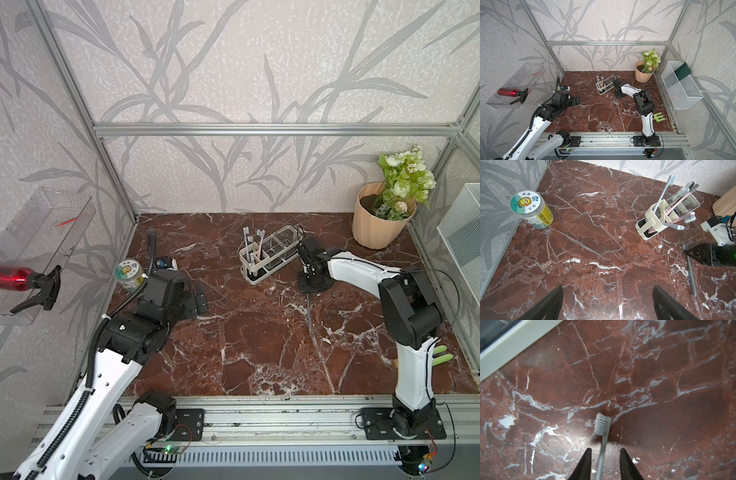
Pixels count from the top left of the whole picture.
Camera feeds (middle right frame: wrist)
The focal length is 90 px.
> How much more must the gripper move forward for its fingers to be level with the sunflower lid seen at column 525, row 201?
Projected onto the approach axis, the distance from the fingertips to the sunflower lid seen at column 525, row 201 comes to 0.211 m.
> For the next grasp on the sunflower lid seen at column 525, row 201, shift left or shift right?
In the photo, the sunflower lid seen at column 525, row 201 is found to the left of the gripper.
